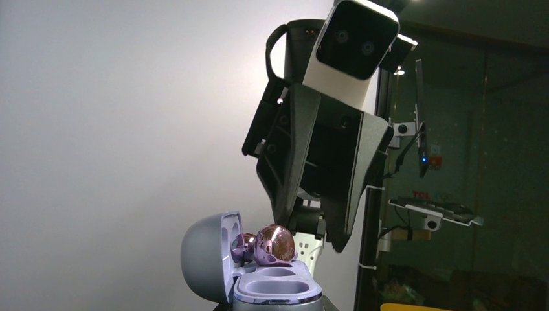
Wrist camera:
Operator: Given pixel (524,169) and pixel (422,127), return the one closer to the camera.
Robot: pixel (422,127)
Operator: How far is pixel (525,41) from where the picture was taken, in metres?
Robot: 2.92 meters
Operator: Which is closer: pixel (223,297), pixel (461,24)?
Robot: pixel (223,297)
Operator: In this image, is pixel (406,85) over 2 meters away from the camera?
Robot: yep
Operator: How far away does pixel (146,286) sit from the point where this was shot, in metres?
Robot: 0.68 meters
